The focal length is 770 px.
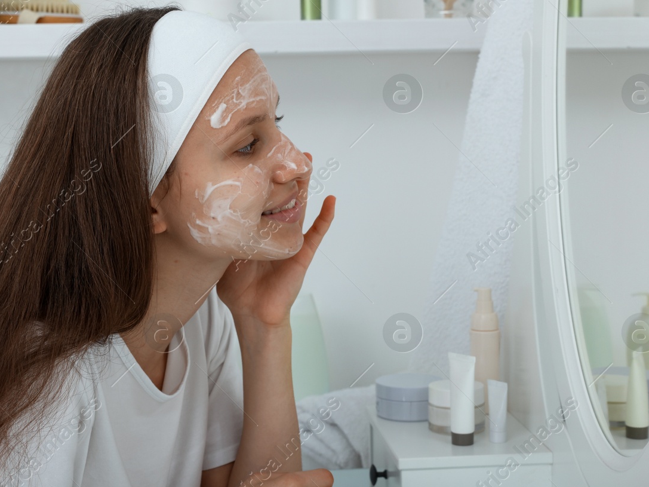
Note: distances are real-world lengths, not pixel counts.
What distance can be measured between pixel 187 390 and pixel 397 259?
2.29ft

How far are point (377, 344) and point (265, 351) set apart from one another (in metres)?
0.62

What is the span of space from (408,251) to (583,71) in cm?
74

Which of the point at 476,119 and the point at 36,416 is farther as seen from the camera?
the point at 476,119

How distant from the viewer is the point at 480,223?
1.12 metres

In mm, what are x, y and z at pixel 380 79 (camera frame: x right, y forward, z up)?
(103, 1416, 301)

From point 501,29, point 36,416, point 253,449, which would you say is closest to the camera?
point 36,416

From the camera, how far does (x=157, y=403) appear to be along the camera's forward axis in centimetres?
79

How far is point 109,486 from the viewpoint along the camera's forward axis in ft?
2.41

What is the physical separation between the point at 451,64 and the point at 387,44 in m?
0.20

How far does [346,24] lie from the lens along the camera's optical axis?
126cm

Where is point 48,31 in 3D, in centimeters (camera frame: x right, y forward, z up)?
(-45, 123, 34)

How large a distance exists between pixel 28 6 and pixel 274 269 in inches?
27.4

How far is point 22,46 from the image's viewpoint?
4.04 feet

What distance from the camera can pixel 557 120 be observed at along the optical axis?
85 centimetres

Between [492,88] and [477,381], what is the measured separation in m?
0.42

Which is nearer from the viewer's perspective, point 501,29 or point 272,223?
point 272,223

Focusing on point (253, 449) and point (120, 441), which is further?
point (253, 449)

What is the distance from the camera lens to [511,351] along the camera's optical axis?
3.37ft

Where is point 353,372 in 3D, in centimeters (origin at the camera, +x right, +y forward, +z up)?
(5, 150, -25)

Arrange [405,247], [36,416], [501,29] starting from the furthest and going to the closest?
[405,247] > [501,29] > [36,416]

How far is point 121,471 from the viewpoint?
0.74m

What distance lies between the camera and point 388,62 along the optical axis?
4.61 feet
